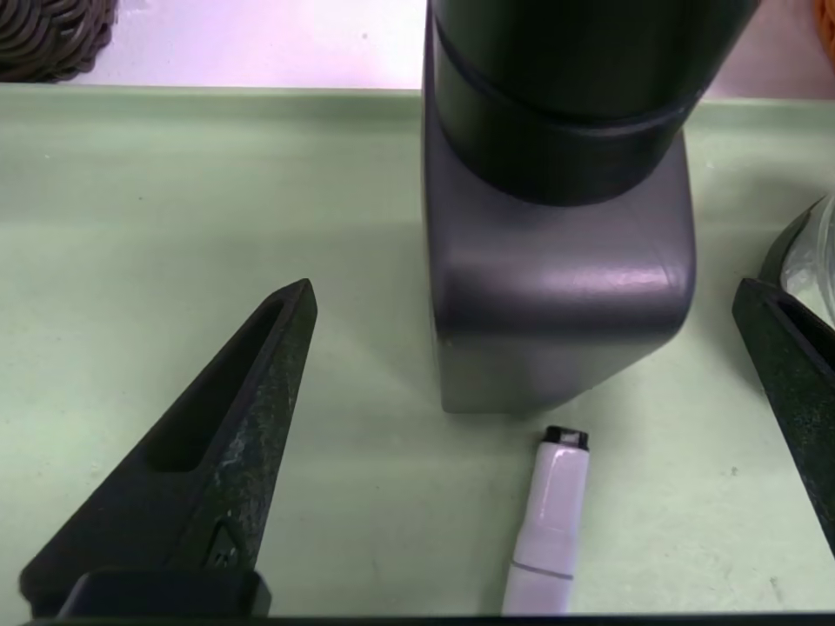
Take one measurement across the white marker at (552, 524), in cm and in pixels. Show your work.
Physical size ≈ 1.4 cm
Endpoints: (524, 519), (577, 529)
Apparent size = √((577 - 524)² + (529 - 519)²) = 54 px
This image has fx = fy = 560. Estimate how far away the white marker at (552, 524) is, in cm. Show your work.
Depth = focal length · physical size / apparent size = 560 · 1.4 / 54 = 14.5 cm
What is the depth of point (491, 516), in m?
0.15
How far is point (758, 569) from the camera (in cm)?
15.5
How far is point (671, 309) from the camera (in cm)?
7.4
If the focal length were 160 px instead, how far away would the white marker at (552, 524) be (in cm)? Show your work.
Depth = focal length · physical size / apparent size = 160 · 1.4 / 54 = 4.1 cm
